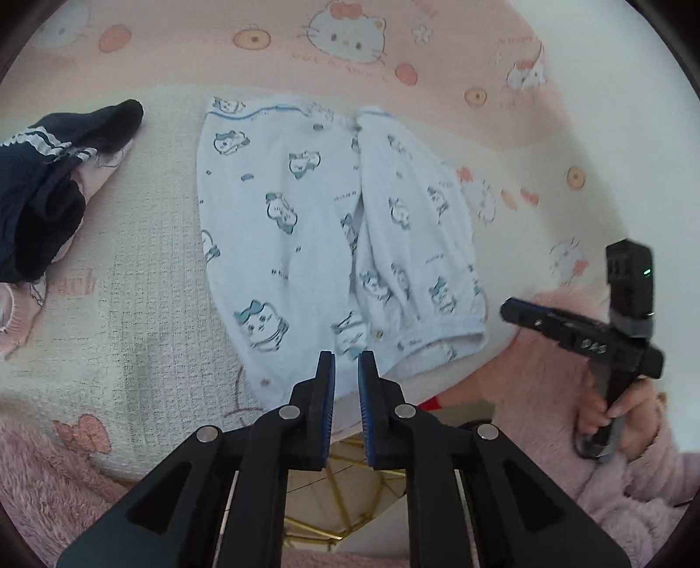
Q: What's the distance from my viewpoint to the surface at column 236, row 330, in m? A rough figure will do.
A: 0.18 metres
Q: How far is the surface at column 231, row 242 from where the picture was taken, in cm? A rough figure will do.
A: 20 centimetres
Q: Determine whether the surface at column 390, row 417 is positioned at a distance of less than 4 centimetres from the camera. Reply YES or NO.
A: NO
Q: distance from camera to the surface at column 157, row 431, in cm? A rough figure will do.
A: 13 centimetres
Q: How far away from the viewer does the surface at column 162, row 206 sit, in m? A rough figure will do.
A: 0.18 metres
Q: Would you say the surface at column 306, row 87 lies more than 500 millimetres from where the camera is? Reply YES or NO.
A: NO
